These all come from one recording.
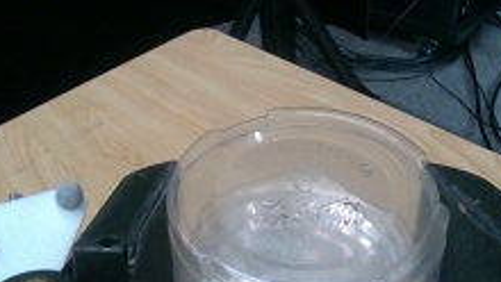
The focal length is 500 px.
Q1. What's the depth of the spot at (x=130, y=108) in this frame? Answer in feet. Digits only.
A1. 1.6

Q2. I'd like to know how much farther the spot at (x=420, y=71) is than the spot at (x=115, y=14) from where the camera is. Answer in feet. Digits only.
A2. 1.0

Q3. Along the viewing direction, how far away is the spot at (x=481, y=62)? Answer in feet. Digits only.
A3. 5.2

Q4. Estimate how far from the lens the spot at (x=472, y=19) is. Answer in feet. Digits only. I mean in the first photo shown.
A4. 5.2

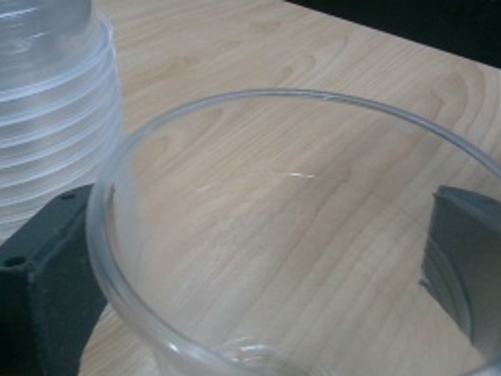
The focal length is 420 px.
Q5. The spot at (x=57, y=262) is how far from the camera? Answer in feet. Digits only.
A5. 0.2

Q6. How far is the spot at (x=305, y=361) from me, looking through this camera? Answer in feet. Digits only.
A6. 0.5

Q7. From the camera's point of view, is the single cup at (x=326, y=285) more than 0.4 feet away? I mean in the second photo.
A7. Yes.

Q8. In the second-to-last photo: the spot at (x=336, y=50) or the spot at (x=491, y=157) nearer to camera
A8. spot at (x=491, y=157)

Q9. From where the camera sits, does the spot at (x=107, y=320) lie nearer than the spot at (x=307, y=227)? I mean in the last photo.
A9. Yes.

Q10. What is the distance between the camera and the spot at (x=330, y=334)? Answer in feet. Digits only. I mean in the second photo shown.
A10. 0.5

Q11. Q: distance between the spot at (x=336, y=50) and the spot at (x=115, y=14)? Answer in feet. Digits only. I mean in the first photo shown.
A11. 2.1

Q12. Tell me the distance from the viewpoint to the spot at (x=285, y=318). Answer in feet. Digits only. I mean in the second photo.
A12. 0.5

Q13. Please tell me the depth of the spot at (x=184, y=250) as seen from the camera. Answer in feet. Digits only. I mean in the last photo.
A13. 0.6

